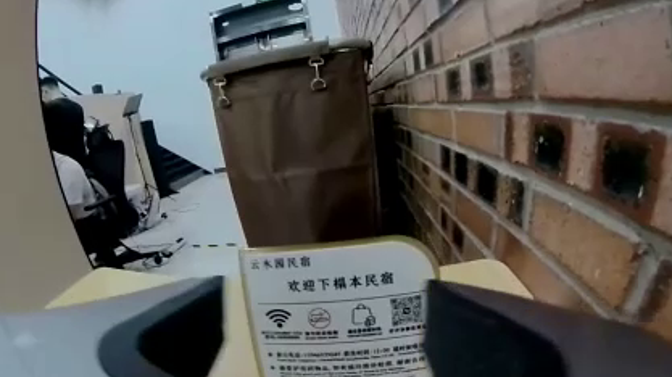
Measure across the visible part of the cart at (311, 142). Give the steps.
Real size ≈ 36.7 cm
Endpoints: (221, 148), (373, 138)
Apparent size = √((373 - 221)² + (148 - 138)²) = 152 px
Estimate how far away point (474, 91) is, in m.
0.255
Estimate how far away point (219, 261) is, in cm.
160.3
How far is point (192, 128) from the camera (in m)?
4.697
